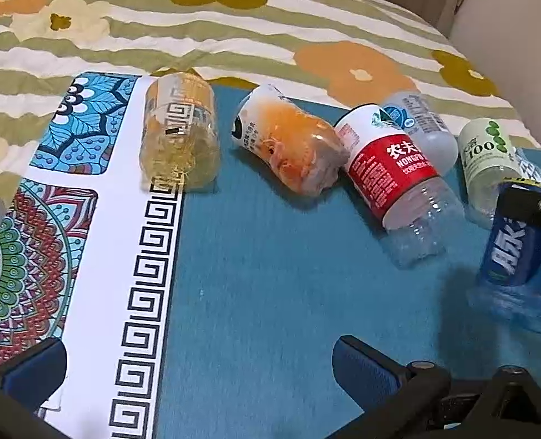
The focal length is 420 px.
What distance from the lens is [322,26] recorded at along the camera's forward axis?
917mm

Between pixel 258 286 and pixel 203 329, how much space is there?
1.94 inches

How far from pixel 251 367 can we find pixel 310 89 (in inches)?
24.48

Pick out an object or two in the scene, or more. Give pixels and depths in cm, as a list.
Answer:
- red-labelled bottle [397,173]: 30.2 cm
- pale green-dotted bottle [489,167]: 35.1 cm
- yellow-tinted cup [180,134]: 28.3 cm
- teal mat [264,262]: 29.3 cm

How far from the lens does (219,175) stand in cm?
33.2

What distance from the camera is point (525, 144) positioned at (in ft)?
2.500

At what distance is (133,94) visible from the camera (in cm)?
36.6

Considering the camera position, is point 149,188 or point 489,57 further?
point 489,57

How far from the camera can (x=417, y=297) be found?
1.003 feet

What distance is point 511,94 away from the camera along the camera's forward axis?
1042 millimetres

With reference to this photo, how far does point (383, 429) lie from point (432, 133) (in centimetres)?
32.5

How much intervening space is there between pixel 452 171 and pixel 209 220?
0.855 feet

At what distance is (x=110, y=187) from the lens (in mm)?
300

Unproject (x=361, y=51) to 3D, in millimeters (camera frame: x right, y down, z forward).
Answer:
(220, -386, 891)

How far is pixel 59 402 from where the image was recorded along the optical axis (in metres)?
0.196

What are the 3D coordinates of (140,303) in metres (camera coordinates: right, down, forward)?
(-0.081, 0.053, 0.250)

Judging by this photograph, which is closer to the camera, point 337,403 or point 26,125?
point 337,403

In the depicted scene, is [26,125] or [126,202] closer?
[126,202]
